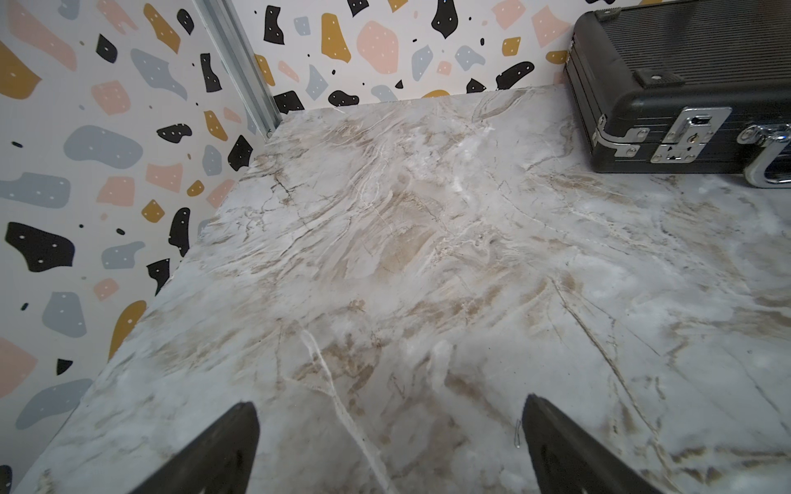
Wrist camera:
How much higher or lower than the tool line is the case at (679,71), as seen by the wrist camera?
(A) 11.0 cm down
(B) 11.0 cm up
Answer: B
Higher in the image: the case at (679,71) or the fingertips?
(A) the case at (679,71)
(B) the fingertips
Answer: A
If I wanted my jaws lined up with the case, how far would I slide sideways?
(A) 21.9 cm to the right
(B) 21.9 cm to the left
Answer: A
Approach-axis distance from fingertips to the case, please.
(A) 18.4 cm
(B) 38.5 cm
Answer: A
